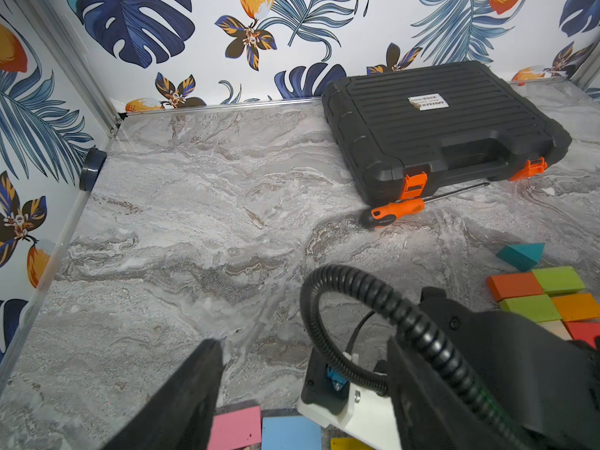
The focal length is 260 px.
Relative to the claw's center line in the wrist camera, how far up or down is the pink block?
23.1 cm down.
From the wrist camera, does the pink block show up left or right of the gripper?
Left.
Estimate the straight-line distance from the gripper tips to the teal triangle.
40.7 cm.
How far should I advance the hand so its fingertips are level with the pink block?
8.4 cm.
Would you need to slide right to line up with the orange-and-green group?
Yes.
